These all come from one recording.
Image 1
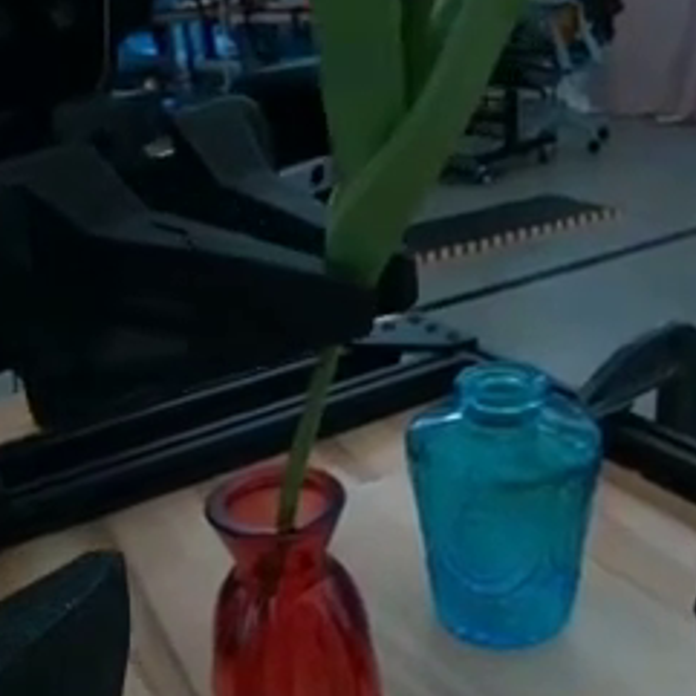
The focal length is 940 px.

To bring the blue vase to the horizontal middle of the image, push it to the left.
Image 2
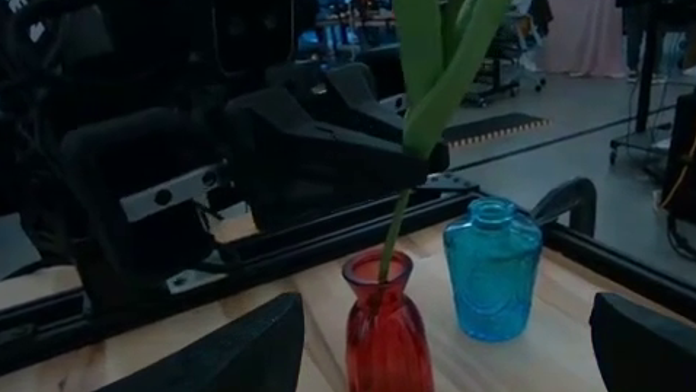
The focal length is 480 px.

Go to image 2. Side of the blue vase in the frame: right.
